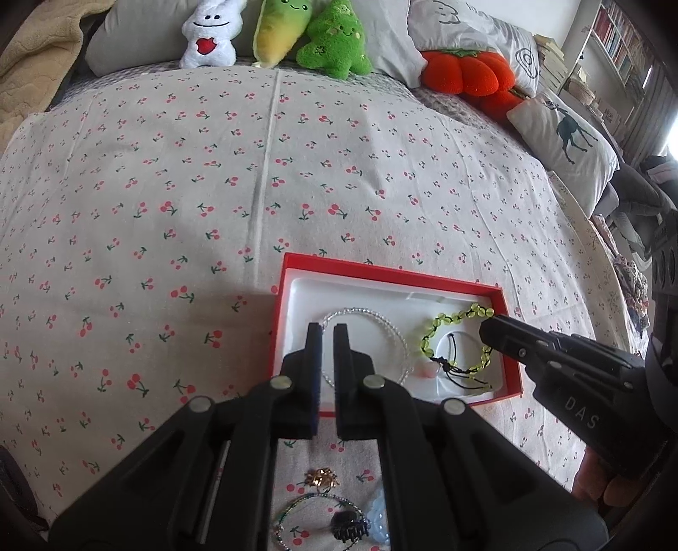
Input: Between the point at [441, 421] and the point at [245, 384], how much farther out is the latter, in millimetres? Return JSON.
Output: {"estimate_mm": 92}
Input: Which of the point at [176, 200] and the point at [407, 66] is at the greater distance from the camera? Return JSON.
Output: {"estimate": "point at [407, 66]"}
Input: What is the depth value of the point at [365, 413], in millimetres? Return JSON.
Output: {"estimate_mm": 68}
